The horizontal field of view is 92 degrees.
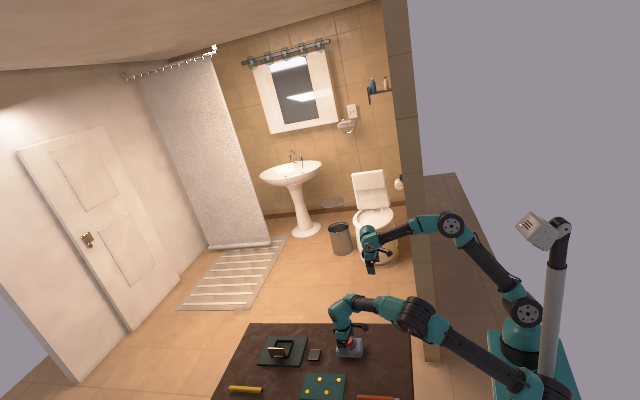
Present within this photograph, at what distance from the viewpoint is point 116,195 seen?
3302mm

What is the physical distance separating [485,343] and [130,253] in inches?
137.71

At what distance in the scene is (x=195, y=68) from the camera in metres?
3.430

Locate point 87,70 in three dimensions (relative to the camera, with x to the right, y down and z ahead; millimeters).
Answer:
(-2422, -1349, 3246)

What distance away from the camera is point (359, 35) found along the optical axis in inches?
148.47

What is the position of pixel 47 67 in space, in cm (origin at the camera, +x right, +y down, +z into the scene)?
(-251.6, -122.4, 287.7)

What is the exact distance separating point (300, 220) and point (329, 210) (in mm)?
659

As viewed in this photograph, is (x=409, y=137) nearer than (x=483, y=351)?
No

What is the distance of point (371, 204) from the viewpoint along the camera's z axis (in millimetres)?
3548

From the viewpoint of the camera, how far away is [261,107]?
442.2 cm

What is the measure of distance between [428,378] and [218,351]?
1.809 meters

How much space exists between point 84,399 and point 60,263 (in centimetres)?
119.2

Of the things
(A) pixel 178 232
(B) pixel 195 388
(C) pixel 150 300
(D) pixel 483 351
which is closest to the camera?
(D) pixel 483 351

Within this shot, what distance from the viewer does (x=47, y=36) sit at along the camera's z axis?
74.90 inches

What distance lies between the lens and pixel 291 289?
11.155ft

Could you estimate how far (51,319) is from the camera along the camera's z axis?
2.688m

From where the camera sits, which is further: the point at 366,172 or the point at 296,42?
the point at 296,42

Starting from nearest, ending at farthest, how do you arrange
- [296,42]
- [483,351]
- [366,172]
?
1. [483,351]
2. [366,172]
3. [296,42]

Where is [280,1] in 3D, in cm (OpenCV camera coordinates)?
(-31.7, -159.3, 250.0)

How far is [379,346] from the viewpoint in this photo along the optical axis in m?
1.553

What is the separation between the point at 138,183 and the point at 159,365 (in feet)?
6.670

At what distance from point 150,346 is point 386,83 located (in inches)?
140.47

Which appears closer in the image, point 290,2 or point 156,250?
point 290,2
